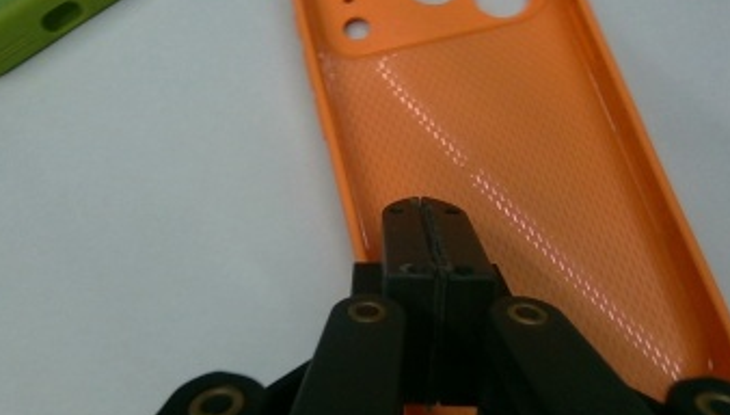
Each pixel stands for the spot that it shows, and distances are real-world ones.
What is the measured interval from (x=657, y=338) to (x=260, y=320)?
8.5cm

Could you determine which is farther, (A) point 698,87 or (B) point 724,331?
(A) point 698,87

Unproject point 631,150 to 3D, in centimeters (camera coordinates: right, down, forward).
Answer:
(6.7, -1.4, 11.6)

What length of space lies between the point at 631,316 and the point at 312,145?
0.084 metres

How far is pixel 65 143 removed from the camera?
132mm

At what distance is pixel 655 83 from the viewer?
122 millimetres

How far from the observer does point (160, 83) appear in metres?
0.135

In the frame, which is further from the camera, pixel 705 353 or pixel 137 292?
pixel 137 292

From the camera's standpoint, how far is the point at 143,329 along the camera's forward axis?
4.52 inches

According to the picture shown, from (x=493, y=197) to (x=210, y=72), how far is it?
0.087 meters

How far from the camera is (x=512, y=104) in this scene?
124 millimetres

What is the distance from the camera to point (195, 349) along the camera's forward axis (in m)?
0.112

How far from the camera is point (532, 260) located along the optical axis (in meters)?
0.096

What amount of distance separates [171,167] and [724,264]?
0.457 feet

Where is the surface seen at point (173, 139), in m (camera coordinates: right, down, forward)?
(-0.052, -0.019, 0.129)

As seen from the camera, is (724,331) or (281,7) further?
(281,7)

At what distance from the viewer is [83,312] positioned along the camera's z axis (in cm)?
11.7

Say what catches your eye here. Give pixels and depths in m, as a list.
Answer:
- orange case [519,126]: 0.122 m
